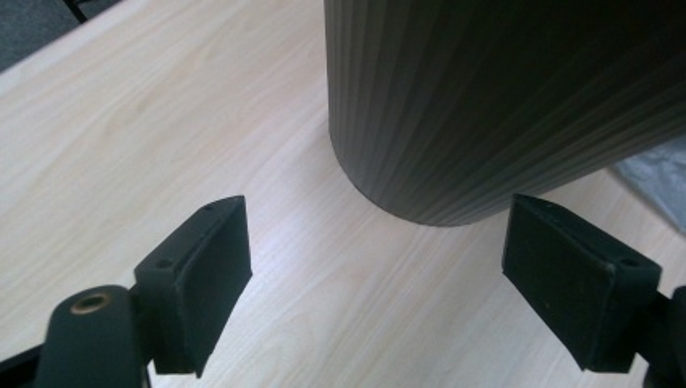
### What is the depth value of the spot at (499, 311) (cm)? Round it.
About 28 cm.

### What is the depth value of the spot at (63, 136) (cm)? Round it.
About 30 cm.

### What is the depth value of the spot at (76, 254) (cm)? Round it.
About 27 cm.

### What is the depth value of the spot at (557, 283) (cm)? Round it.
About 8 cm.

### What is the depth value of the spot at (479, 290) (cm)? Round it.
About 29 cm.

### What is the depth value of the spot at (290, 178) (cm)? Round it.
About 31 cm.

